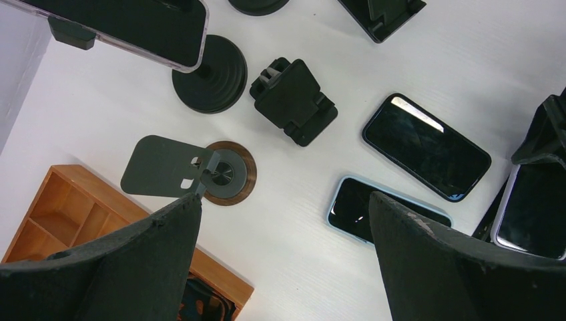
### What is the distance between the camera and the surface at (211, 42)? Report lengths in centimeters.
40.6 cm

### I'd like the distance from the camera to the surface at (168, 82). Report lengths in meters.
0.434 m

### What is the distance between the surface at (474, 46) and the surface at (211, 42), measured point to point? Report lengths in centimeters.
34.6 cm

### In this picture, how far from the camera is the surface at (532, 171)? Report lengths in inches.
13.6 in

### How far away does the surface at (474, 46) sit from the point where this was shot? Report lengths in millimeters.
360 mm

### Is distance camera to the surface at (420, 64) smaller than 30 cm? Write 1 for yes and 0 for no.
0

